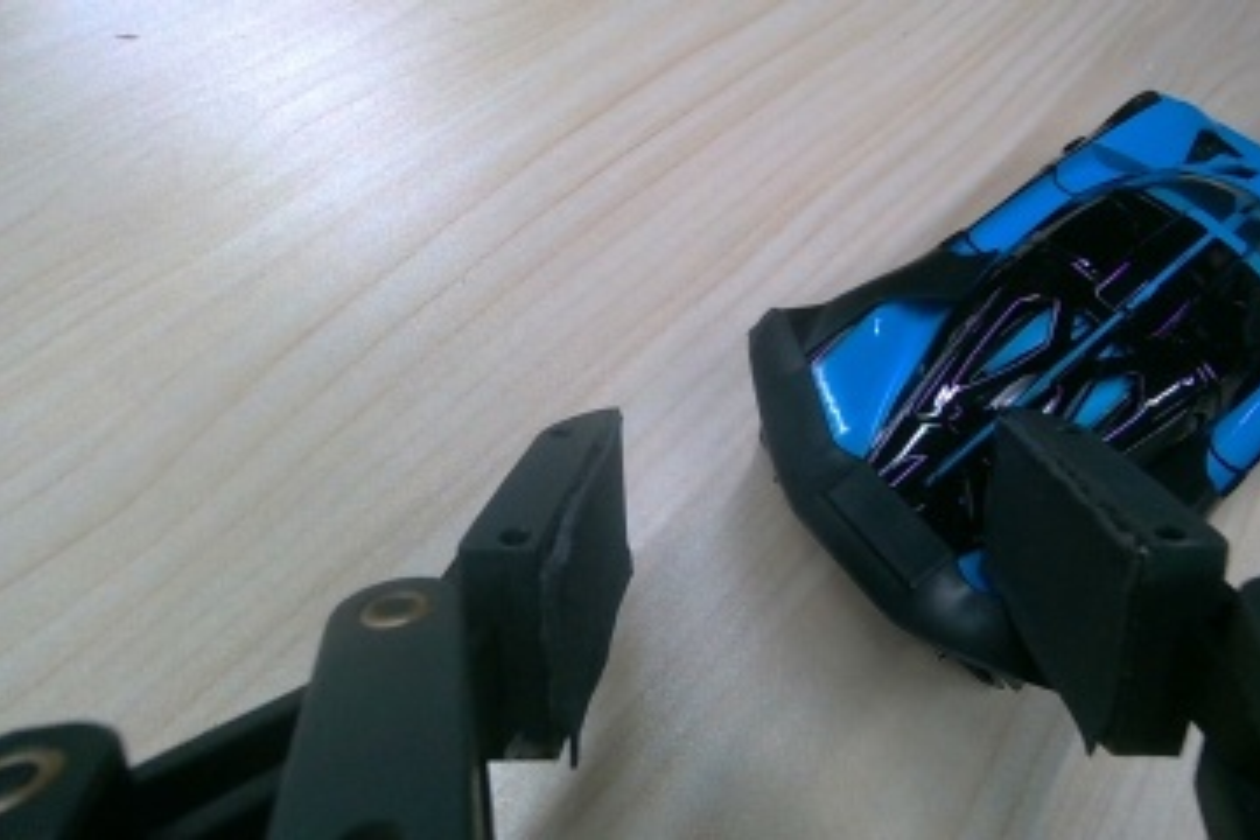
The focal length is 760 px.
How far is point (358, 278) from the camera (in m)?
0.151
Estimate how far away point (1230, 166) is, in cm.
15.4
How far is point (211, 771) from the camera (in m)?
0.060
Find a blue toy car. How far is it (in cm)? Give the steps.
Position in the image: (1160, 302)
Edges: (952, 238), (1212, 503)
Size in the image = √((1212 − 952)² + (503 − 238)²) = 371 px
Actual size ≈ 6.0 cm
Depth = focal length × actual size / size in the image = 760 × 6.0 / 371 = 12.3 cm
